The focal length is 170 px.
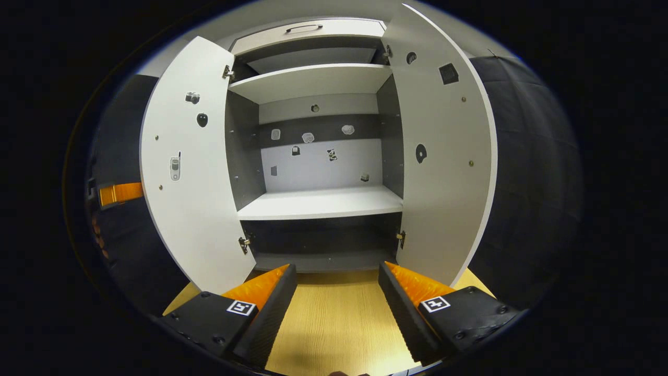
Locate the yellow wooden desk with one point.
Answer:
[336,324]

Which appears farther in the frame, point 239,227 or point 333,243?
point 333,243

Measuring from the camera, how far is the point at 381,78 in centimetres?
42.0

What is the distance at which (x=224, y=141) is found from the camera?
0.378 m

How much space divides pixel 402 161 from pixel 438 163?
210 millimetres

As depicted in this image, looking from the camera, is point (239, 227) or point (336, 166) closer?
point (239, 227)

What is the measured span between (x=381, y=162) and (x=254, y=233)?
1.938 ft

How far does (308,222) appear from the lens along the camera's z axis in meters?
0.732

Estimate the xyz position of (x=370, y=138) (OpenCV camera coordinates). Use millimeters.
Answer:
(144, -246, 635)

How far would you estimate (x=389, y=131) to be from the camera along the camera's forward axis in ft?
1.716

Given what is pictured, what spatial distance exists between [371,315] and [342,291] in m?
0.143

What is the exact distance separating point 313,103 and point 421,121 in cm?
49.2

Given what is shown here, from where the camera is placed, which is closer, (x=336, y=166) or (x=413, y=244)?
(x=413, y=244)

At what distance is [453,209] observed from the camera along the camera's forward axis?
206mm

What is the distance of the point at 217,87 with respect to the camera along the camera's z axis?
10.98 inches

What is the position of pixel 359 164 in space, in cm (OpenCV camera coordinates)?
(10.0, -12.7, 66.5)

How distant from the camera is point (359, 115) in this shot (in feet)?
1.998

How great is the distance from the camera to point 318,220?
0.730 m
